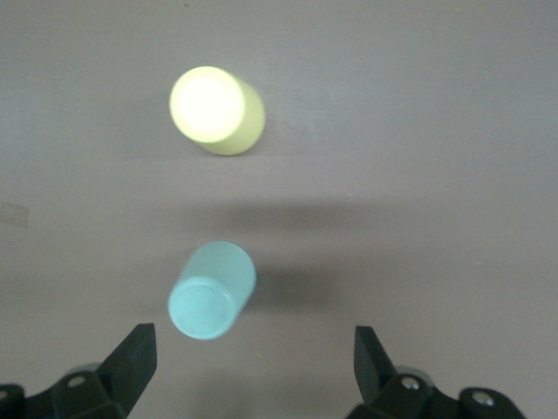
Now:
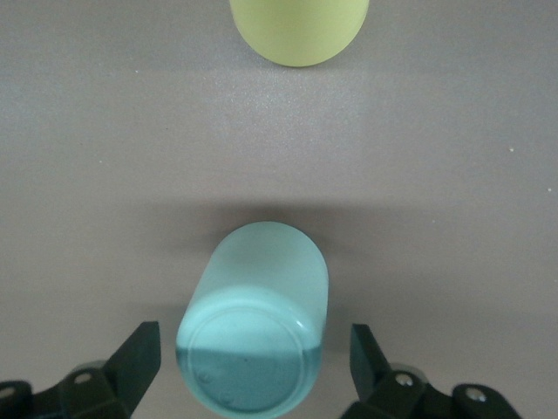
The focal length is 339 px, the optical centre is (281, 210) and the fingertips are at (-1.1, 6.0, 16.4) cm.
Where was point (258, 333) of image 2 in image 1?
[205, 297]
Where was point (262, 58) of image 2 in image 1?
[208, 151]
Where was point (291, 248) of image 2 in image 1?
[226, 254]
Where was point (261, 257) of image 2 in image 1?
[209, 261]
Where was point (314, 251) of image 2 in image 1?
[241, 254]
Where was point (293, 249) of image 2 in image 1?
[226, 255]
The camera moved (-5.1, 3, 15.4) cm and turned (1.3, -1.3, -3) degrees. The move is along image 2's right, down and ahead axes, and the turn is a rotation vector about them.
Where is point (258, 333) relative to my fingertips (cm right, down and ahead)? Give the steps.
In image 1: (205, 297)
Lens distortion: small
With the camera's turn undone = (205, 297) rotated by (-1.3, 1.3, 3) degrees = (208, 301)
Parallax in x = 208 - 258 = -50 px
Pixels from centre = 208 - 281 = -73 px
Depth = (focal length × move right - pixels from centre × move ahead) / parallax = (339 × (-5.1) - (-73) × 15.4) / (-50) = (-1728.9 - (-1124.2)) / (-50) = -604.7 / (-50) = 12.1 cm
Right of the camera = (x - centre x) × depth / focal length = (258 - 281) × 12.1 / 339 = -0.8 cm
Down from the camera = (y - centre y) × depth / focal length = (333 - 210) × 12.1 / 339 = 4.4 cm
Offset = (right, down, depth) - fingertips = (-0.8, 4.4, 12.1) - (-1.1, 6.0, 16.4) = (0.3, -1.6, -4.3) cm
Between the fingers? no
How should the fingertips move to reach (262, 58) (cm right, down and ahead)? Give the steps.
In image 1: (208, 151)
Lens distortion: small
With the camera's turn undone = (208, 151) rotated by (-1.3, 1.3, 3) degrees = (219, 156)
Parallax in y = 156 - 58 = 98 px
Pixels from centre = 156 - 210 = -54 px
Depth = (focal length × move down - pixels from centre × move ahead) / parallax = (339 × 3 - (-54) × 15.4) / 98 = (1017 - (-831.6)) / 98 = 1848.6 / 98 = 18.9 cm
Right of the camera = (x - centre x) × depth / focal length = (262 - 281) × 18.9 / 339 = -1.1 cm
Down from the camera = (y - centre y) × depth / focal length = (58 - 210) × 18.9 / 339 = -8.5 cm
Offset = (right, down, depth) - fingertips = (-1.1, -8.5, 18.9) - (-1.1, 6.0, 16.4) = (0.0, -14.5, 2.5) cm
Between the fingers? no
